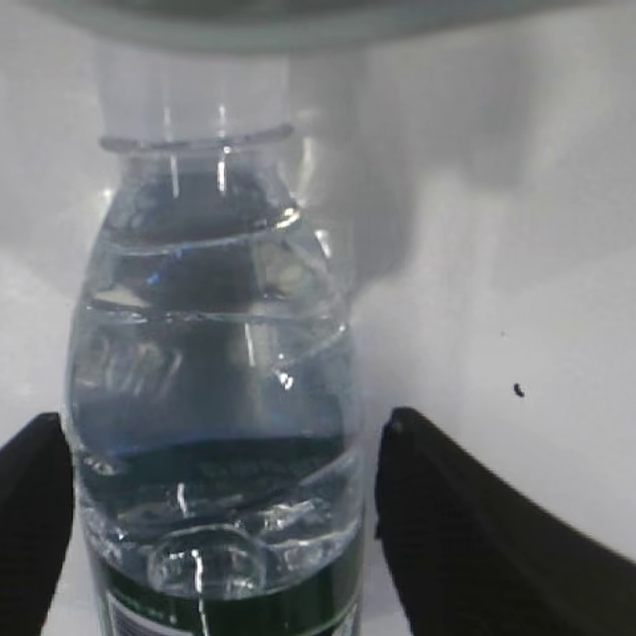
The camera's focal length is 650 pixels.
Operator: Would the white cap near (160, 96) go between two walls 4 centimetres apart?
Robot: Yes.
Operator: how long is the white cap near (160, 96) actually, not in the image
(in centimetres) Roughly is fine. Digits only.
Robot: 4
